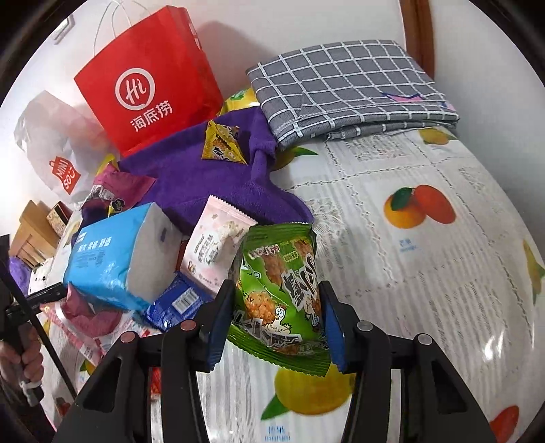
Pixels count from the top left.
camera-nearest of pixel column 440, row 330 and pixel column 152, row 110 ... Pixel column 440, row 330.
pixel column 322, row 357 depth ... 9.9 cm.
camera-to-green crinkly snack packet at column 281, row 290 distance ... 9.5 cm.
